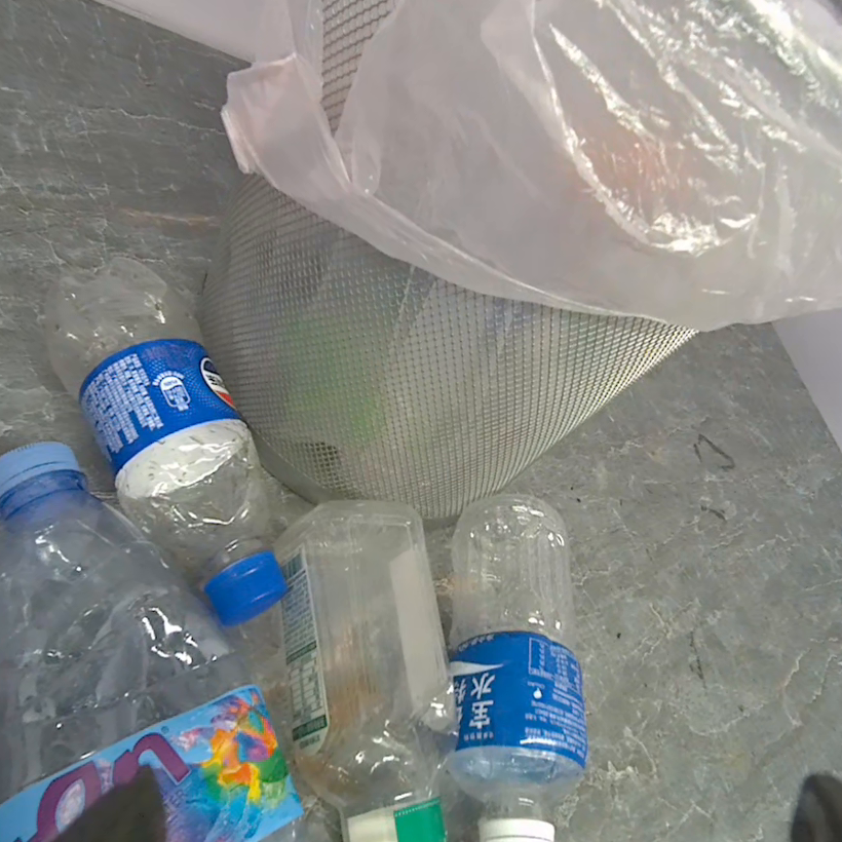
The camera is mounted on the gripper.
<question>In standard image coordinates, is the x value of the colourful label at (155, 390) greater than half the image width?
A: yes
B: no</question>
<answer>B</answer>
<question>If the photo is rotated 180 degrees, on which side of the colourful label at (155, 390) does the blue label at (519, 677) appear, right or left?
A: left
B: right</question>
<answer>A</answer>
